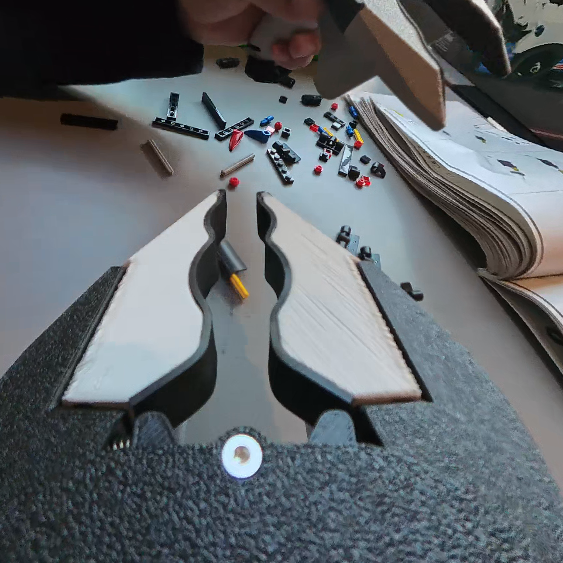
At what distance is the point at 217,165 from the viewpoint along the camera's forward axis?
264 mm

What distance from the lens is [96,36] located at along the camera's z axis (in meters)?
0.202

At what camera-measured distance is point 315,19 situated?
0.573 ft

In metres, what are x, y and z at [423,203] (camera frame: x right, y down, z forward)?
(0.123, -0.074, 0.320)

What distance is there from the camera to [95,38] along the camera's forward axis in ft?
0.664

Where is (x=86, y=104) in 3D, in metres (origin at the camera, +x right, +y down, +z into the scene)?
(-0.162, -0.147, 0.255)

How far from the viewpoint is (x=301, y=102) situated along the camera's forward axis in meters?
0.356

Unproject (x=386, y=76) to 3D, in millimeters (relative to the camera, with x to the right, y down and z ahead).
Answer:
(48, -96, 156)

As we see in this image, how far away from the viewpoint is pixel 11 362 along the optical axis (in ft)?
0.498

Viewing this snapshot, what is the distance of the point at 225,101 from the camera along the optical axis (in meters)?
0.316

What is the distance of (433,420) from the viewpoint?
0.068 metres

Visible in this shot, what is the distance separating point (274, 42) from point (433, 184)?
0.178 m

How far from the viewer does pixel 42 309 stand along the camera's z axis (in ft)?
0.548

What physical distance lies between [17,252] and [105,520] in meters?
0.183
